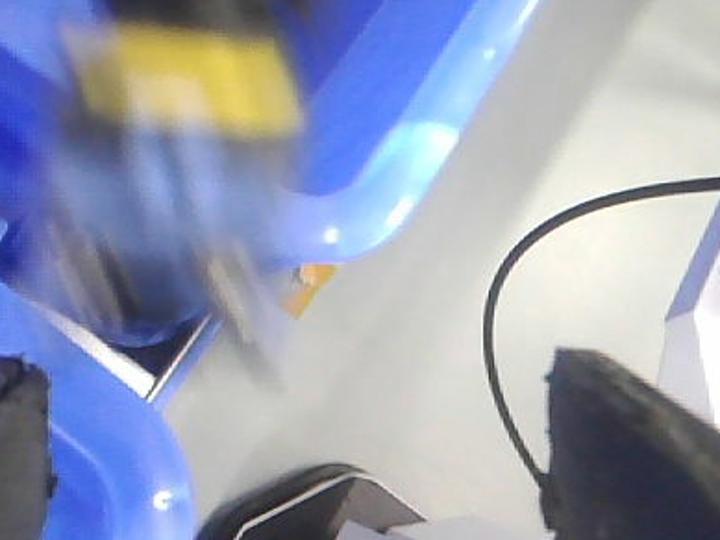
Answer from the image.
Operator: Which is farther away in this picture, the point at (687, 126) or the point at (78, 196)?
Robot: point at (687, 126)
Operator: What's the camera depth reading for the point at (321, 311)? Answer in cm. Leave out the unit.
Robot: 121
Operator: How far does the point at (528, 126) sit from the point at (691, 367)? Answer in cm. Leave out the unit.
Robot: 97
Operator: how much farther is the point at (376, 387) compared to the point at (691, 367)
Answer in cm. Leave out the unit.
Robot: 73
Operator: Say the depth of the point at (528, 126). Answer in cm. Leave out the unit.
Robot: 141
